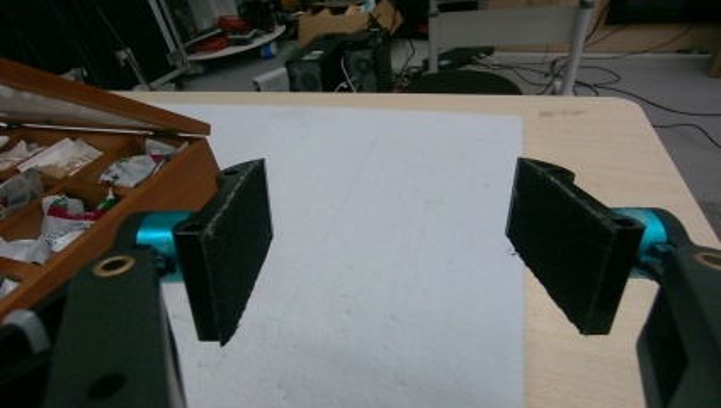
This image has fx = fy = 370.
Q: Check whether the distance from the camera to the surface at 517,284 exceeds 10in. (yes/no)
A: No.
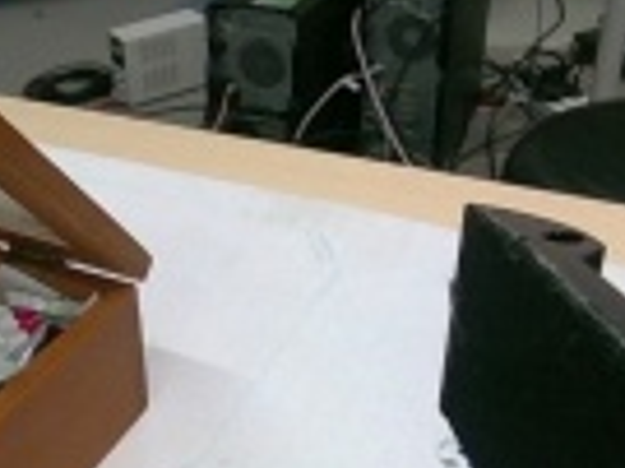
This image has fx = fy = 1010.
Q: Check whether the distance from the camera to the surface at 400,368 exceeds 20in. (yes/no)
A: No.
